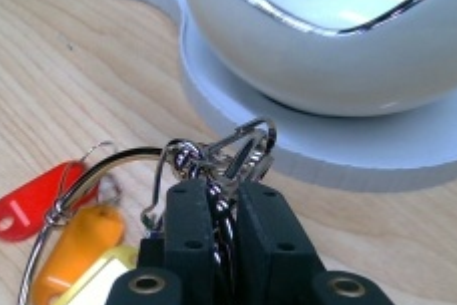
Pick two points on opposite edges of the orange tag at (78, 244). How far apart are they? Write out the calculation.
True size ≈ 4.2 cm
Opposite edges: (33, 287), (117, 209)
Size in pixels = √((117 - 33)² + (287 - 209)²) = 115 px
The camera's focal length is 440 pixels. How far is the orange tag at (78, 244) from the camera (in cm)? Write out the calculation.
Depth = focal length × true size / size in pixels = 440 × 4.2 / 115 = 16.1 cm
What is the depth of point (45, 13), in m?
0.258
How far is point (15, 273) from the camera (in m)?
0.161
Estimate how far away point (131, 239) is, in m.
0.170
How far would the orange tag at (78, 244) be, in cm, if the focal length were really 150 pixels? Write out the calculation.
Depth = focal length × true size / size in pixels = 150 × 4.2 / 115 = 5.5 cm
